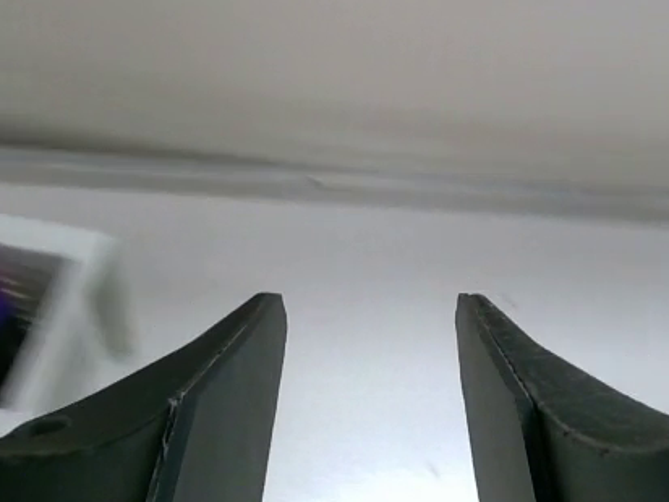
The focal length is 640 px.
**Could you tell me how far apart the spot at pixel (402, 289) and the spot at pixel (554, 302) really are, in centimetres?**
Around 12.2 centimetres, point to point.

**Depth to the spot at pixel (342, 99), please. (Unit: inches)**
Looks like 18.7 inches.

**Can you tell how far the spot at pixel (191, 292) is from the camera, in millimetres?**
Looks like 441 millimetres.

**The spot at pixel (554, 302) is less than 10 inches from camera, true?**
No

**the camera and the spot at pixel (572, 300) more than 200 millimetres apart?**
Yes

